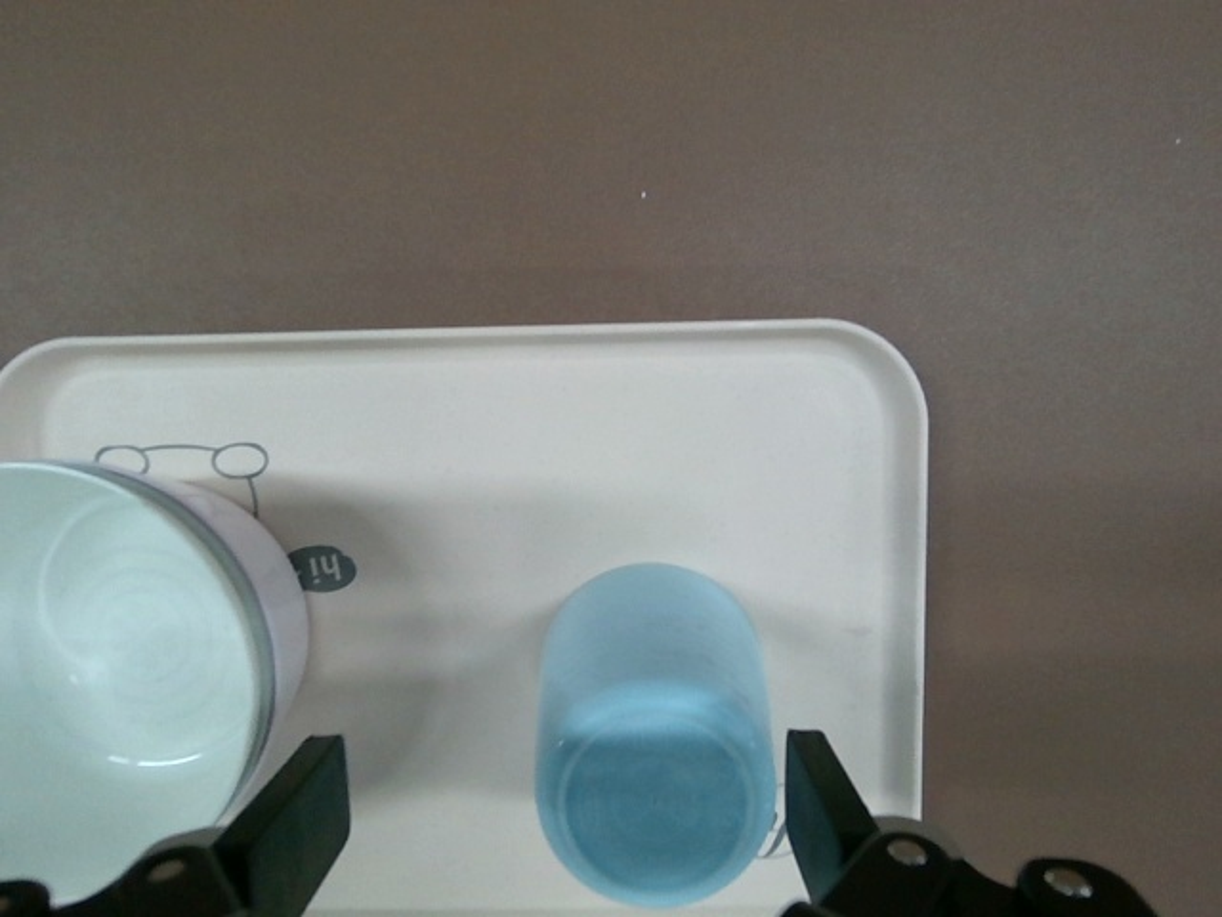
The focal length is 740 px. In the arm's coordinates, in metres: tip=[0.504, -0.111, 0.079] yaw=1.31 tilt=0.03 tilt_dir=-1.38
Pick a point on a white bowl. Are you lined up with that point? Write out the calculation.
White bowl: pixel (155, 631)
Spot straight below the gripper: (570, 746)
Offset right in the picture ≈ -0.141 m
Offset up in the picture ≈ 0.004 m
Picture right, in the arm's axes = (cos(yaw), sin(yaw)) = (cos(1.31), sin(1.31)) = (0.258, 0.966)
Picture up, in the arm's axes = (-sin(yaw), cos(yaw)) = (-0.966, 0.258)
Move = offset right × picture right + offset up × picture up = -0.141 × (0.258, 0.966) + 0.004 × (-0.966, 0.258) = (-0.040, -0.135) m
New position = tip + move = (0.504, -0.111) + (-0.040, -0.135) = (0.464, -0.246) m
Distance to move = √((-0.040)² + (-0.135)²) = 0.141 m
Lined up (within 0.02 m)? 0.141 ≥ 0.02, so no
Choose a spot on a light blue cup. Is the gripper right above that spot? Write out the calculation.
Light blue cup: pixel (655, 778)
Spot straight below the gripper: (570, 746)
Offset right in the picture ≈ 0.019 m
Offset up in the picture ≈ -0.003 m
Picture right, in the arm's axes = (cos(yaw), sin(yaw)) = (cos(1.31), sin(1.31)) = (0.258, 0.966)
Picture up, in the arm's axes = (-sin(yaw), cos(yaw)) = (-0.966, 0.258)
Move = offset right × picture right + offset up × picture up = 0.019 × (0.258, 0.966) + (-0.003) × (-0.966, 0.258) = (0.008, 0.018) m
New position = tip + move = (0.504, -0.111) + (0.008, 0.018) = (0.512, -0.093) m
Distance to move = √(0.008² + 0.018²) = 0.01970 m
Lined up (within 0.02 m)? 0.01970 < 0.02, so yes
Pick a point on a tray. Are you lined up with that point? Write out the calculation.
Tray: pixel (447, 478)
Spot straight below the gripper: (570, 746)
Offset right in the picture ≈ -0.048 m
Offset up in the picture ≈ 0.050 m
Picture right, in the arm's axes = (cos(yaw), sin(yaw)) = (cos(1.31), sin(1.31)) = (0.258, 0.966)
Picture up, in the arm's axes = (-sin(yaw), cos(yaw)) = (-0.966, 0.258)
Move = offset right × picture right + offset up × picture up = -0.048 × (0.258, 0.966) + 0.050 × (-0.966, 0.258) = (-0.061, -0.033) m
New position = tip + move = (0.504, -0.111) + (-0.061, -0.033) = (0.443, -0.144) m
Distance to move = √((-0.061)² + (-0.033)²) = 0.069 m
Lined up (within 0.02 m)? 0.069 ≥ 0.02, so no
